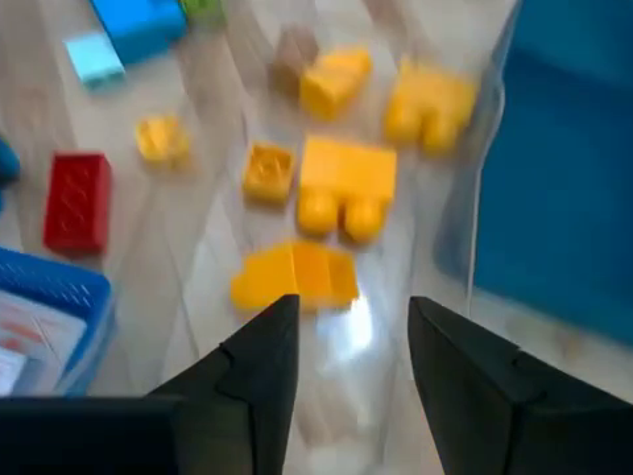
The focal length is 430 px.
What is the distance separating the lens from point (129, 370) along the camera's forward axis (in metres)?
0.260

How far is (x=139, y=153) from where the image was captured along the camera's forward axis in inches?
12.37

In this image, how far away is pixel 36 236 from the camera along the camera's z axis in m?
0.284

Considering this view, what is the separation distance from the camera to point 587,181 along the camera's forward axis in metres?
0.350

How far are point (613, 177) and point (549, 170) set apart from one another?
0.057 m

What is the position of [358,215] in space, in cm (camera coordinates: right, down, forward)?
(2.7, -1.4, 28.2)

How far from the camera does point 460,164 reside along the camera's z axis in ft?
1.066

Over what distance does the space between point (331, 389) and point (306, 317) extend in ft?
0.159

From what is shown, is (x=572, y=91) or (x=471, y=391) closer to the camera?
(x=471, y=391)

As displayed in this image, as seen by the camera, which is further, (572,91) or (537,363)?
(572,91)

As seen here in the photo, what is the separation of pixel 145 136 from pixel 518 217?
11.16 inches

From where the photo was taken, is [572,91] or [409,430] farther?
[572,91]

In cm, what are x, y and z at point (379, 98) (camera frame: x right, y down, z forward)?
(5.2, -11.5, 35.6)

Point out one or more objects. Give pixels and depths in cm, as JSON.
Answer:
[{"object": "yellow bricks", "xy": [335, 188], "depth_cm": 28.1}]

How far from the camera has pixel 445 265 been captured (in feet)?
1.004

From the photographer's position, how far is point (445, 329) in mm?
84

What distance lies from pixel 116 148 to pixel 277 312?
273mm

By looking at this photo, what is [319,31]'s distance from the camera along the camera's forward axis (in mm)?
375
